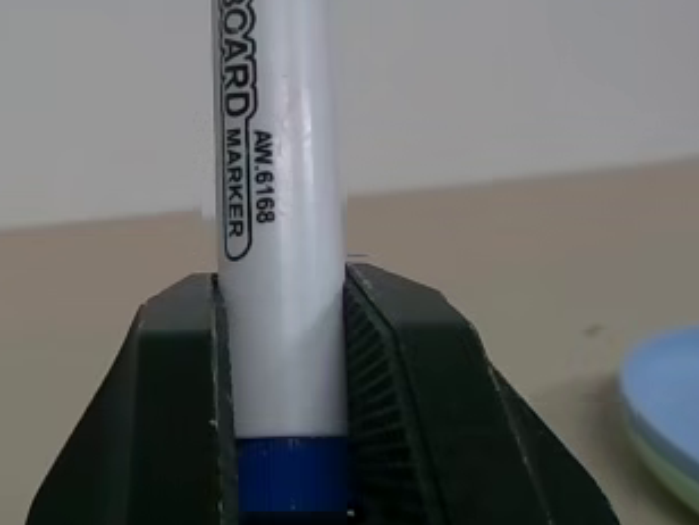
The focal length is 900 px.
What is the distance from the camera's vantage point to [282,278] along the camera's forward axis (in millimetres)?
89

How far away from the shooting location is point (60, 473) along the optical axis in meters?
0.065

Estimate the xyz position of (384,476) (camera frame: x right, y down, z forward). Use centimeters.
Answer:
(0.3, 1.6, 7.1)

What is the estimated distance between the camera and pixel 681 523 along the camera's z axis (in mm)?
364

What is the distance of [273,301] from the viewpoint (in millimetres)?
88

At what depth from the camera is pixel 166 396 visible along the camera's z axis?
0.221 feet

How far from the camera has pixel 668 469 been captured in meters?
0.354

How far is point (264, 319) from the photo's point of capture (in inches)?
3.44

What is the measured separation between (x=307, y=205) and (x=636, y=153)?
2.794 feet

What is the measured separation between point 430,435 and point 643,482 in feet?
1.137

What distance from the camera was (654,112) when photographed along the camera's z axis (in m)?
0.884

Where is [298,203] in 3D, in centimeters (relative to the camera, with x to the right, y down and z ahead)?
(-0.5, -0.6, 9.1)

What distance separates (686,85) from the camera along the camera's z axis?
88.9 cm

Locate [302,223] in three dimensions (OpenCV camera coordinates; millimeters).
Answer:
(-5, -4, 91)
